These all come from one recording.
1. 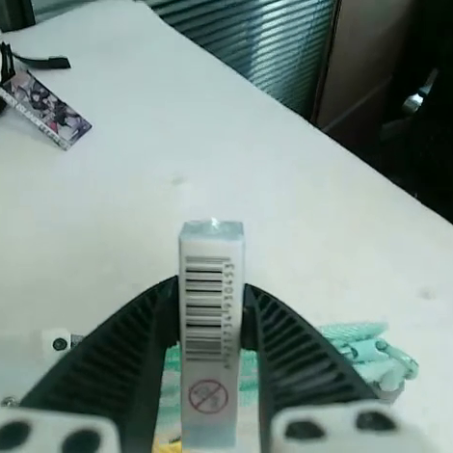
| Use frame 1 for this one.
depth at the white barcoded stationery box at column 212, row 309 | 12 cm |
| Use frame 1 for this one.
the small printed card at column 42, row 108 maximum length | 9 cm |
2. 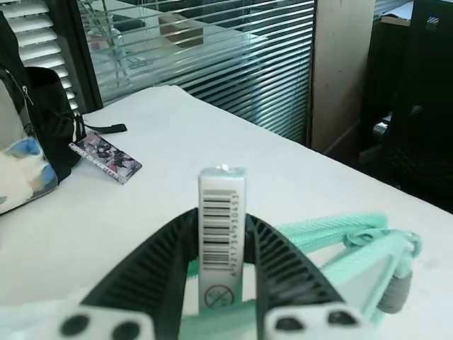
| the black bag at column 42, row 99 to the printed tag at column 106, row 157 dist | 11 cm |
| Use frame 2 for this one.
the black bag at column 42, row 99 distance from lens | 42 cm |
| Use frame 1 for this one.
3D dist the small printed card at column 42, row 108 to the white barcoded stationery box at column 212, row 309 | 43 cm |
